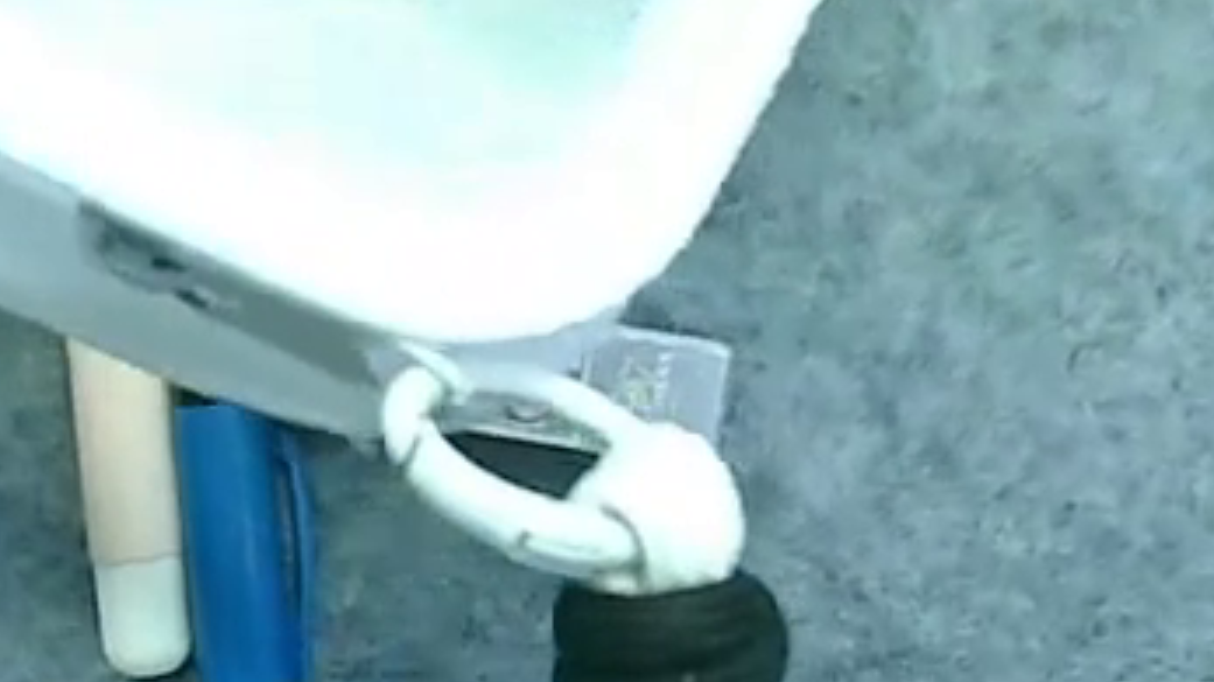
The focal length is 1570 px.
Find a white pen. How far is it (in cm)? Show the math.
Position in the image: (127, 424)
Edge pixels: (85, 513), (176, 504)
Size in the image = √((176 − 85)² + (513 − 504)²) = 91 px
Real size ≈ 1.1 cm
Distance from the camera = focal length × real size ÷ size in the image = 1570 × 1.1 ÷ 91 = 19.0 cm
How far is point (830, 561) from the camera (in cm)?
21.2
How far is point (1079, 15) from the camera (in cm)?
20.8
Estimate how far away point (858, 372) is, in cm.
21.1
